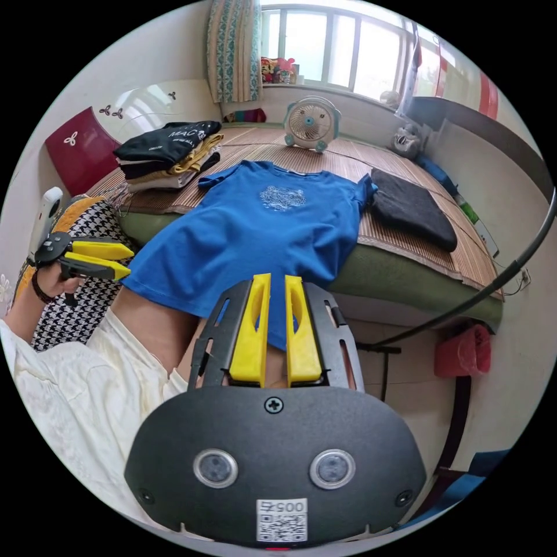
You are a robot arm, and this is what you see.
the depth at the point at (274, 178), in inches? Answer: 19.8 in
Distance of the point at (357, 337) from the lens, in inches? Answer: 29.2 in
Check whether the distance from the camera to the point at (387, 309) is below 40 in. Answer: Yep
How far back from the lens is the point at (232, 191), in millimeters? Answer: 457 mm
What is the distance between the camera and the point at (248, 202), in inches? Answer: 17.0 in
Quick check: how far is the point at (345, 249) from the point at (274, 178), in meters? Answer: 0.362 m
